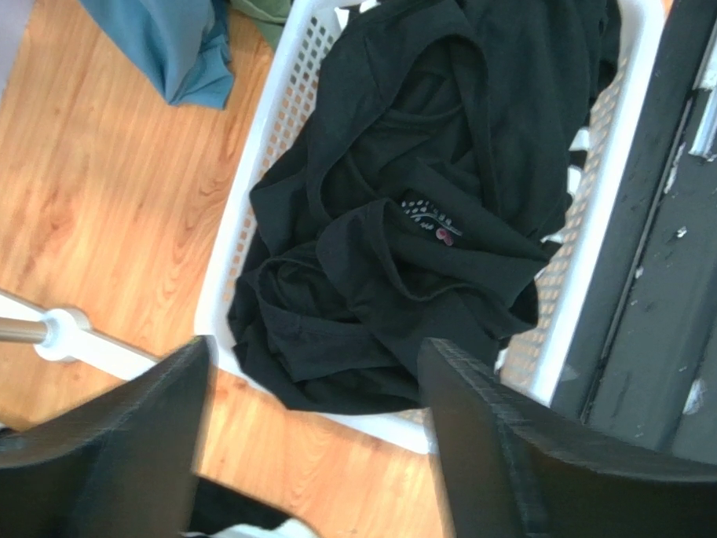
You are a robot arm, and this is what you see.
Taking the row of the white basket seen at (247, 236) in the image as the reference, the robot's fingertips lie below it.
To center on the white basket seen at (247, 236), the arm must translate left.
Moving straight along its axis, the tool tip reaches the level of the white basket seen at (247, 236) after 22.2 centimeters.
